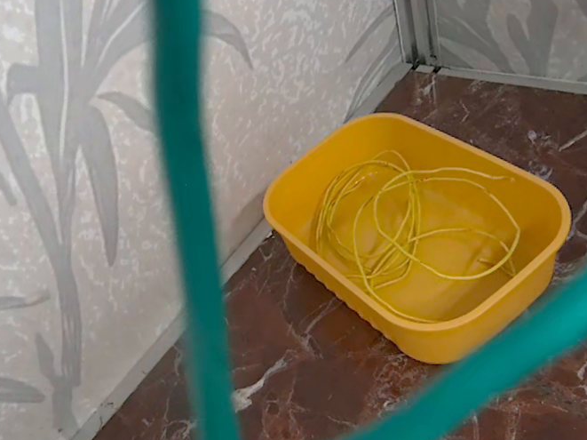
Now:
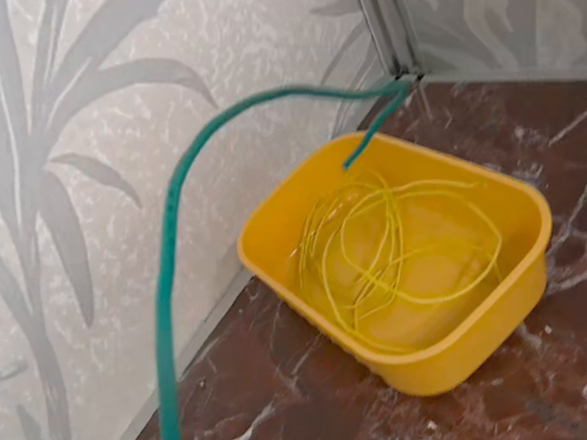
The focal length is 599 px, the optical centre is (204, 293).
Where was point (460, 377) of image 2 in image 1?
[470, 350]
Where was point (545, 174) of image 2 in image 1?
[554, 177]
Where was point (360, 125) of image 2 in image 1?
[378, 106]
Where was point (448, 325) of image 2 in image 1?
[458, 303]
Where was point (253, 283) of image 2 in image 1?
[267, 244]
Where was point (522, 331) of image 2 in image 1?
[526, 315]
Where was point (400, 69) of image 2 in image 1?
[417, 59]
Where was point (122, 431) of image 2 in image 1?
[127, 371]
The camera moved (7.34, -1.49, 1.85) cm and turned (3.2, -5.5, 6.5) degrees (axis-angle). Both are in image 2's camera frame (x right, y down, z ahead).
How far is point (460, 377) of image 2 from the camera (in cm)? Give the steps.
Same point in image 1: (470, 350)
Lens distortion: small
With the camera's turn undone = (470, 350) rotated by (-3.2, 5.5, -6.5) degrees = (551, 352)
Shift in x = 551 - 460 = 91 px
Pixels from centre = 551 - 204 = 347 px
Depth = (focal length * move right - pixels from centre * move ahead) / shift = (599 * 7.34 - 347 * 1.85) / 91 = (4396.66 - 641.95) / 91 = 3754.71 / 91 = 41.3 cm
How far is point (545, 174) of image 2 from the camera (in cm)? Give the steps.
Same point in image 1: (554, 177)
Lens distortion: small, but non-square pixels can throw off triangulation
Depth ~ 50.2 cm
